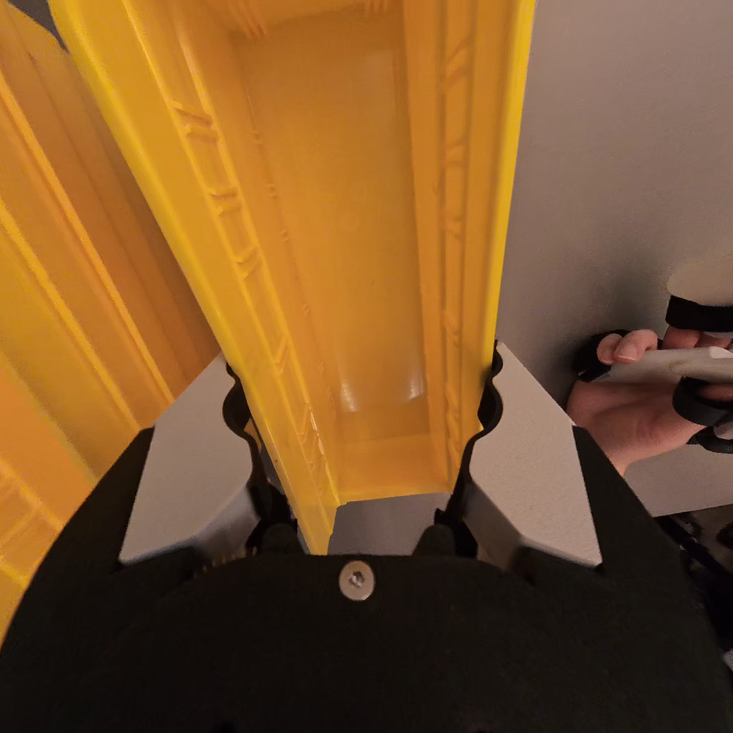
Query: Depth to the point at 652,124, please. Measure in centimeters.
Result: 20.6 centimeters
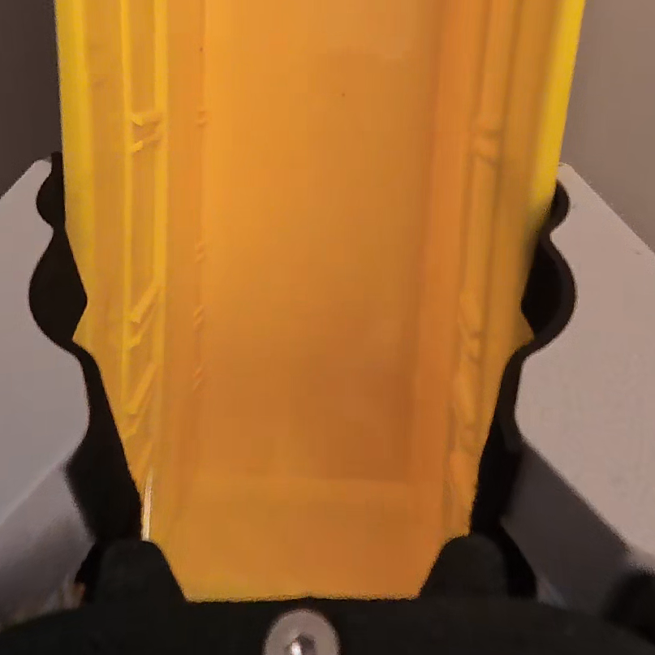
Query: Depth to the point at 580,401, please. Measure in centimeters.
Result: 7.9 centimeters
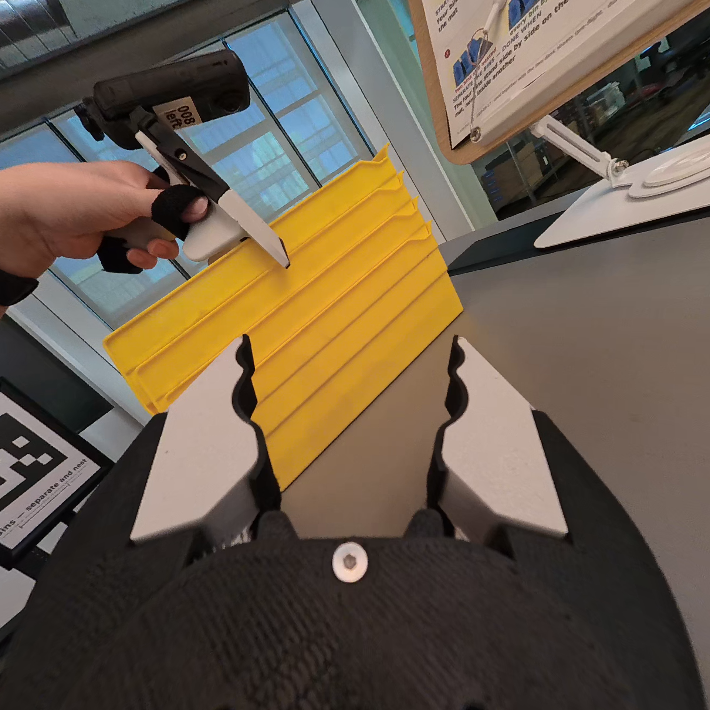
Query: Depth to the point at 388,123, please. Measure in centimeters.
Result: 298.8 centimeters
